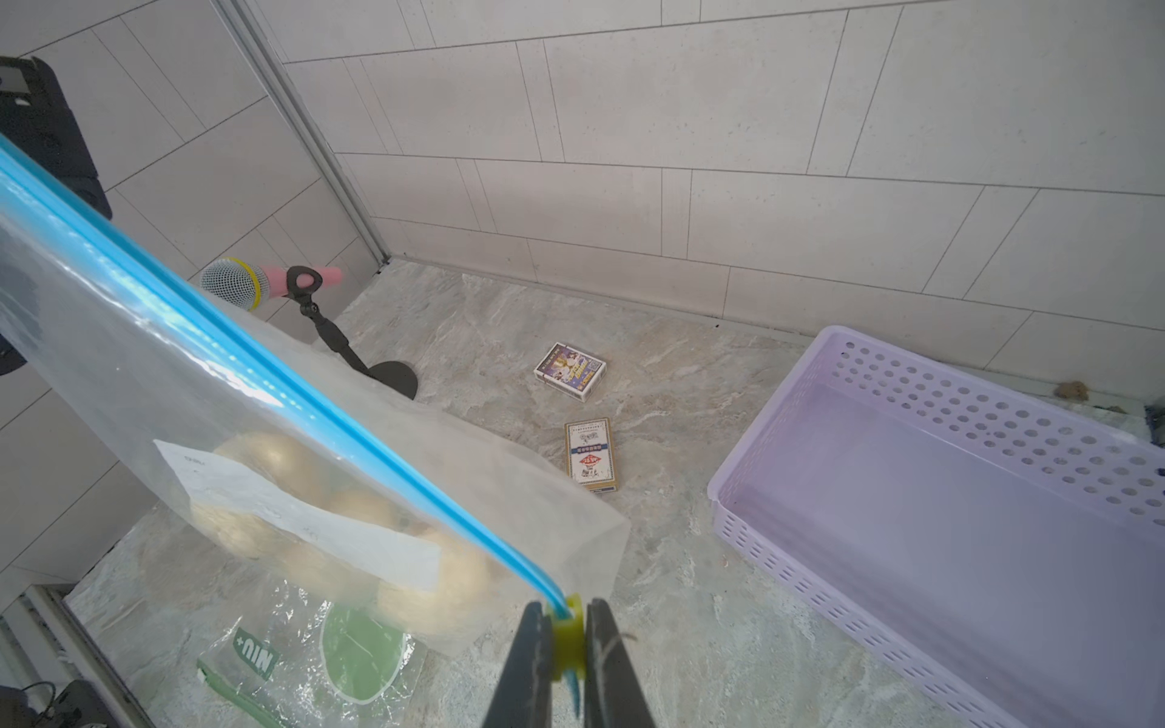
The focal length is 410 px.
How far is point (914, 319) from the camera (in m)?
0.50
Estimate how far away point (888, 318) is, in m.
0.52
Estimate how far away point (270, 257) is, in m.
0.75
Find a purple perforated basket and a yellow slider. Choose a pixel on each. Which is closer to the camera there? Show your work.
Purple perforated basket: at (945, 504), depth ≈ 41.1 cm
Yellow slider: at (565, 637), depth ≈ 8.4 cm
Depths: 8.4 < 41.1
Closer to the camera: yellow slider
